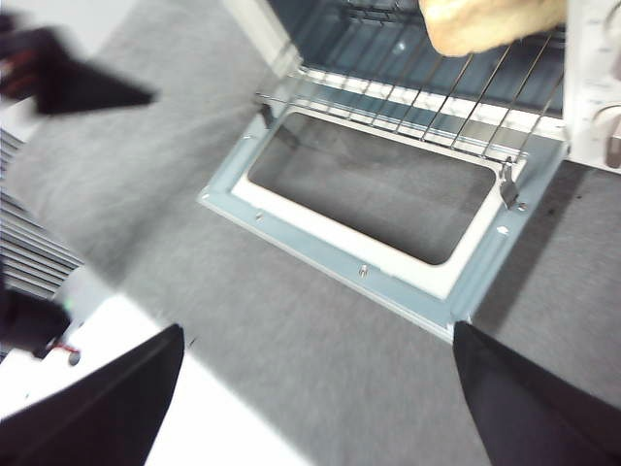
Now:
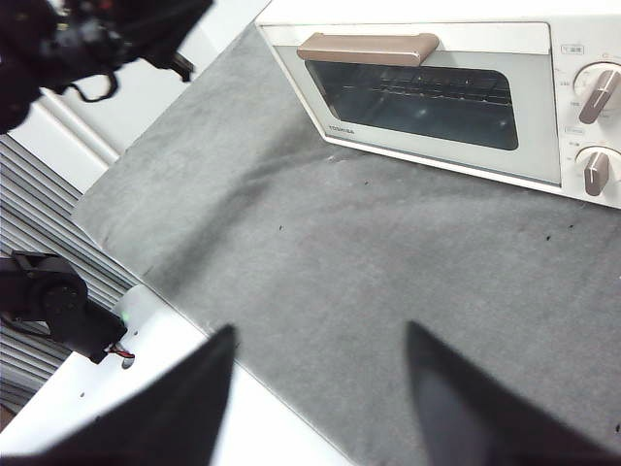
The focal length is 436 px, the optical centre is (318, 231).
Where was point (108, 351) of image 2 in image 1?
[51, 346]
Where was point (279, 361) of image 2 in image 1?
[242, 361]
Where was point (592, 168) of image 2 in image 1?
[617, 136]
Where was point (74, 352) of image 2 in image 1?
[14, 349]
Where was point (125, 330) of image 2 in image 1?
[68, 322]
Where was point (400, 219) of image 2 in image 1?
[375, 187]
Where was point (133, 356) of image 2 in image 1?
[78, 352]
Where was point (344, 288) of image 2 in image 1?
[313, 273]
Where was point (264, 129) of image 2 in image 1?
[214, 72]
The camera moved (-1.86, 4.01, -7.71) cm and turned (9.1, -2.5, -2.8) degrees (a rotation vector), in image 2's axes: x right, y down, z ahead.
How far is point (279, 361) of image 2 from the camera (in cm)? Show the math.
Match in image 1: (242, 361)
Lens distortion: small
Corrected for the turn = (242, 361) rotated by (-9.1, 2.5, 2.8) degrees = (249, 436)
Disparity in y = 436 - 361 = 75 px
Pixels from centre = 436 - 231 = 205 px
Depth = (focal length * move down - pixels from centre * move ahead) / disparity = (436 * 4.01 - 205 * (-7.71)) / 75 = (1748.36 - (-1580.55)) / 75 = 3328.91 / 75 = 44.4 cm
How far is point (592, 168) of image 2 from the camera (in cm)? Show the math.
Match in image 1: (617, 136)
Lens distortion: small
Corrected for the turn = (617, 136) rotated by (-9.1, 2.5, 2.8) degrees = (642, 220)
Disparity in y = 220 - 168 = 52 px
Pixels from centre = 220 - 231 = -11 px
Depth = (focal length * move down - pixels from centre * move ahead) / disparity = (436 * 4.01 - (-11) * (-7.71)) / 52 = (1748.36 - 84.81) / 52 = 1663.55 / 52 = 32.0 cm
